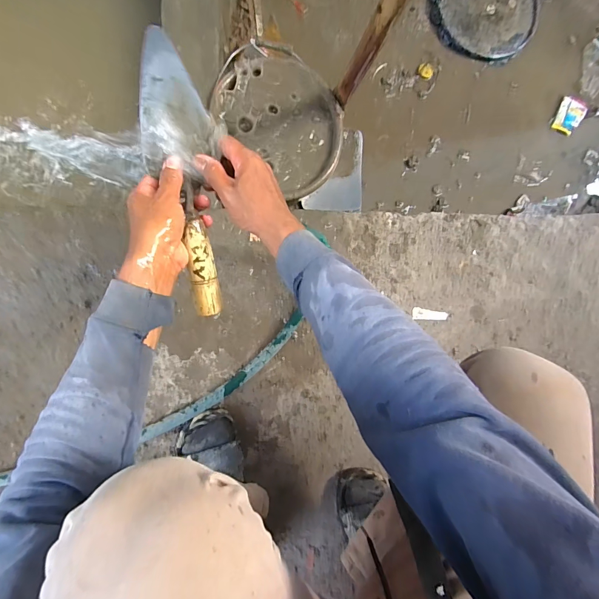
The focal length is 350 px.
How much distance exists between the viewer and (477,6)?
3.453 ft

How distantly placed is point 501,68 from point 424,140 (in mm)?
349

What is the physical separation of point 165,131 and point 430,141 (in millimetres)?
820

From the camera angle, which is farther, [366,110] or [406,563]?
[366,110]

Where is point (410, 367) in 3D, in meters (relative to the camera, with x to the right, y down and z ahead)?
(0.097, 0.059, 0.308)

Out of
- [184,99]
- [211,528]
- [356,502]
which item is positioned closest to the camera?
[211,528]

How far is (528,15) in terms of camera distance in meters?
1.08

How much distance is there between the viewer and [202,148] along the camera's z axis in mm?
437

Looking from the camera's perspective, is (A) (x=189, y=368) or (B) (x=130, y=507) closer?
(B) (x=130, y=507)

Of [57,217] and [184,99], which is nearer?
[184,99]

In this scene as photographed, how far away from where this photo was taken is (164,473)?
0.22 m

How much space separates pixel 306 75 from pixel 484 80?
2.080ft

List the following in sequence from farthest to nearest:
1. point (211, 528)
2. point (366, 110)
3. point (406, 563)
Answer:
point (366, 110) > point (406, 563) > point (211, 528)

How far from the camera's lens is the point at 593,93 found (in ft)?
3.60

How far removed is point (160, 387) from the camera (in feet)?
2.05

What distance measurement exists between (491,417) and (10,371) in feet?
2.36

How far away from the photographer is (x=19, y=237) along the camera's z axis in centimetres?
63.5

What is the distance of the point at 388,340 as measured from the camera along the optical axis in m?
0.32

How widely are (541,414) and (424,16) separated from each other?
3.793 feet

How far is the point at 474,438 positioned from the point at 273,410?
17.40 inches

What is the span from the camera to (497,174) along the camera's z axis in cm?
102.3

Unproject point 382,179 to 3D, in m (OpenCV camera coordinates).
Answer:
(0.226, -0.324, 0.969)

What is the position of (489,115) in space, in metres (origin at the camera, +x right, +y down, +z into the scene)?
(0.554, -0.536, 1.048)
